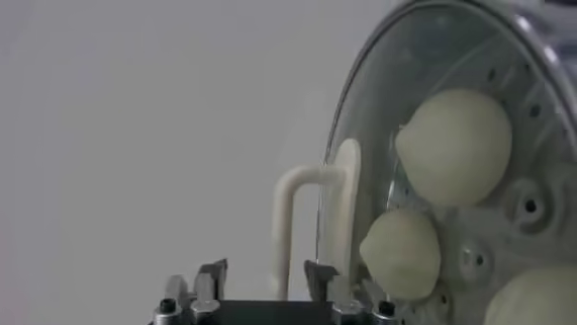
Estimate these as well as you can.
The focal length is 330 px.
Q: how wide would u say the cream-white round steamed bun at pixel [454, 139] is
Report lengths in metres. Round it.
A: I'd say 0.07 metres.
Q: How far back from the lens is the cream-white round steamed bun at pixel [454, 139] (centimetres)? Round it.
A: It's about 21 centimetres away.
